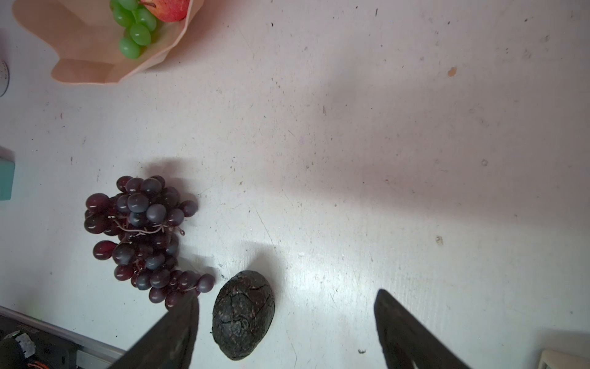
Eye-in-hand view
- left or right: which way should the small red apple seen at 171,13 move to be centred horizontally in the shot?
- right
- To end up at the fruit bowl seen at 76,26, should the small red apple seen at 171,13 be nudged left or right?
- left
